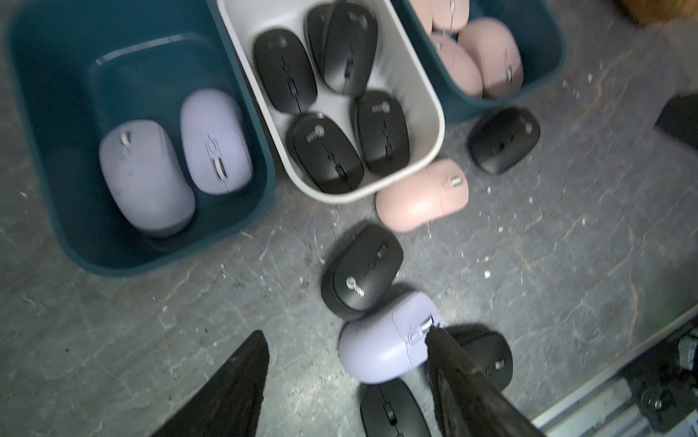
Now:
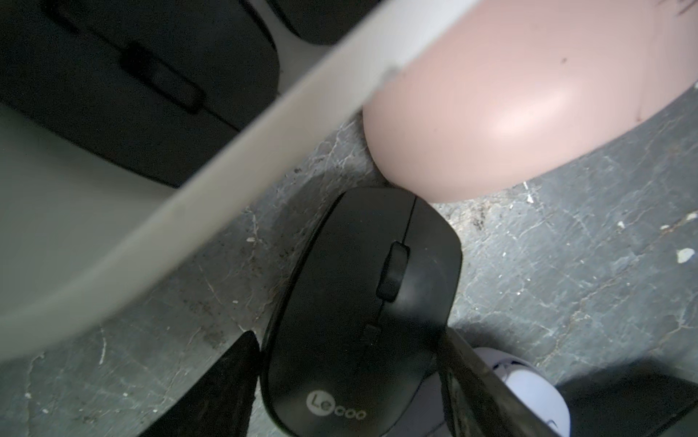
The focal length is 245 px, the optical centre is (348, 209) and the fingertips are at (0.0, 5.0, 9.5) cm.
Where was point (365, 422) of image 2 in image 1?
[362, 296]
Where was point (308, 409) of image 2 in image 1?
[346, 284]
